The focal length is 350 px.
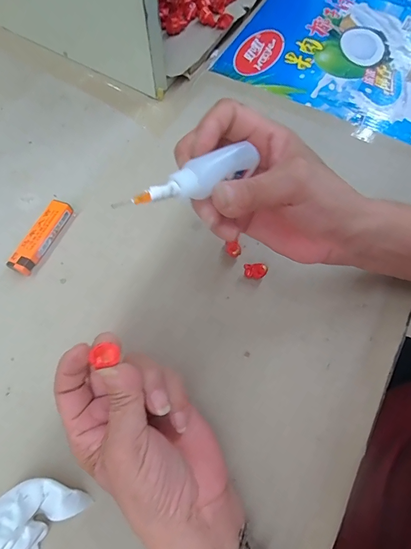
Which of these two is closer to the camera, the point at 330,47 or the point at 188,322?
the point at 188,322

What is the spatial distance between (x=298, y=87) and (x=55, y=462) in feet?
1.52

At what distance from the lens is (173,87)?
42.9 cm

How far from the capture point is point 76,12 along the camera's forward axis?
1.426 ft

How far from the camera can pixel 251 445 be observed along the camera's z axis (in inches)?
10.74

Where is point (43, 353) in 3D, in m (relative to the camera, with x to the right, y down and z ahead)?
(-0.138, 0.067, 0.295)

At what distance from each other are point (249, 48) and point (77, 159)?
0.27 meters

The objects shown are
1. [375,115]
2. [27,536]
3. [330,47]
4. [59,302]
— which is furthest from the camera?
[330,47]

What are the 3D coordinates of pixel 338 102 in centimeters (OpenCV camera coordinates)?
(16.1, -20.8, 41.8)

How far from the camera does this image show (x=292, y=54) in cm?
44.9

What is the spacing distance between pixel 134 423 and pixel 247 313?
14.3cm

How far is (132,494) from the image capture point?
7.49 inches

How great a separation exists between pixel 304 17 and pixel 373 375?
0.48m

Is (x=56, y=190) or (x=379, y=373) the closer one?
(x=379, y=373)

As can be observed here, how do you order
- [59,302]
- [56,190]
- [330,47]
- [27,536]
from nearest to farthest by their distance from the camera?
[27,536] → [59,302] → [56,190] → [330,47]

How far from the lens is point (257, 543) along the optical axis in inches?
9.65

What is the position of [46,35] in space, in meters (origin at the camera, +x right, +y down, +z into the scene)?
(-0.210, -0.316, 0.458)

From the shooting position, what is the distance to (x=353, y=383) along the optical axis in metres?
0.29

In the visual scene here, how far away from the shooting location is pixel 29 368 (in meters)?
0.29

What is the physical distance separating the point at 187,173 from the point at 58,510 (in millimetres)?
240

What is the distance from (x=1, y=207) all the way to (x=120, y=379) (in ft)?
0.86

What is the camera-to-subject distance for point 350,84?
43.0cm

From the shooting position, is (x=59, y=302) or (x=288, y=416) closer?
(x=288, y=416)
